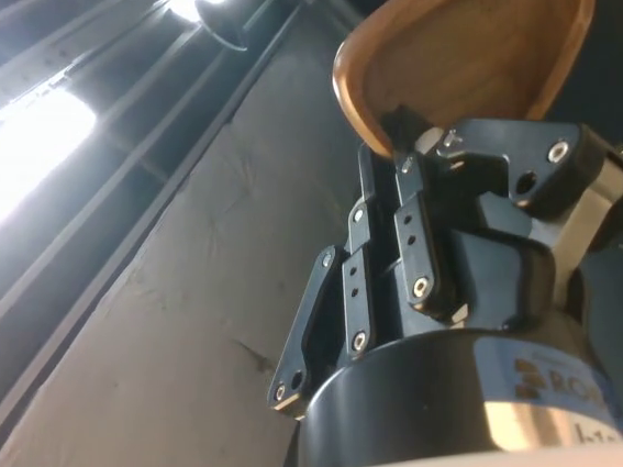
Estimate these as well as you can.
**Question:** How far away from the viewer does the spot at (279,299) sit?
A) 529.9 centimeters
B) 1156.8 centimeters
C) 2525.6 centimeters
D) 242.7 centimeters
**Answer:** D)

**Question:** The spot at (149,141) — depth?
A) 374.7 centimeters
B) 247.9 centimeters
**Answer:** B)

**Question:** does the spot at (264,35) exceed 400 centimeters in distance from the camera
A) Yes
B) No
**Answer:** B)

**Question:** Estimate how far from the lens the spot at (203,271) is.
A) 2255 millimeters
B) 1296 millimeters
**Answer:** A)

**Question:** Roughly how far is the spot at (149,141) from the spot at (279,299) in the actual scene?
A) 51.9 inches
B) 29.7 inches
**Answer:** B)

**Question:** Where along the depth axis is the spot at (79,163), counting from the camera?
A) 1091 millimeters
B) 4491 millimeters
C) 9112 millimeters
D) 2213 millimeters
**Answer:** D)

